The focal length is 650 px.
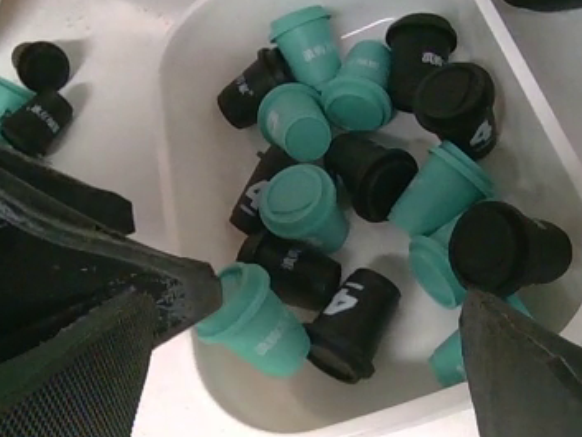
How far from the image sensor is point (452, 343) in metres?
0.249

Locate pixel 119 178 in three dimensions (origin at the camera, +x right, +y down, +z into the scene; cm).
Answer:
(-10.6, -2.4, 40.3)

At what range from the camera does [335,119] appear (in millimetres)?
330

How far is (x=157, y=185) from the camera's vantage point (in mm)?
388

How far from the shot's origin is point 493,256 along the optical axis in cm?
23.0

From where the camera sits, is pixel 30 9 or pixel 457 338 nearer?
pixel 457 338

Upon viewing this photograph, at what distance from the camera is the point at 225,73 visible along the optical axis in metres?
0.369

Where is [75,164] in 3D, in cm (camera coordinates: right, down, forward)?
(-14.1, -3.5, 42.7)

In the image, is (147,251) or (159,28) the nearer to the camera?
(147,251)

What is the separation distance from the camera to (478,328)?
0.443ft

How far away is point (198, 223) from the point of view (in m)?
0.304

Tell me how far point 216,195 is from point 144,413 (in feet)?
0.378

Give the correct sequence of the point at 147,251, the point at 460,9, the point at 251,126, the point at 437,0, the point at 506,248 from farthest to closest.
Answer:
1. the point at 251,126
2. the point at 437,0
3. the point at 460,9
4. the point at 506,248
5. the point at 147,251

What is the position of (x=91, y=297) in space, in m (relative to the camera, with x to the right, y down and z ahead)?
(-0.053, 0.021, 0.174)

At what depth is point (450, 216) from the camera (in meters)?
0.278

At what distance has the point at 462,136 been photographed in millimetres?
282

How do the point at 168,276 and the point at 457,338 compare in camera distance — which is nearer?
the point at 168,276

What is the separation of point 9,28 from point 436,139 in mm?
386

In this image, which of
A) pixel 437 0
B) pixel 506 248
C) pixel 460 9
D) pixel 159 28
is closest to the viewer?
pixel 506 248

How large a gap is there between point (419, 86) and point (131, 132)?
20.5cm

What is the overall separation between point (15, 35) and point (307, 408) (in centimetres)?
40.5

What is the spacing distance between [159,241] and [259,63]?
113 mm
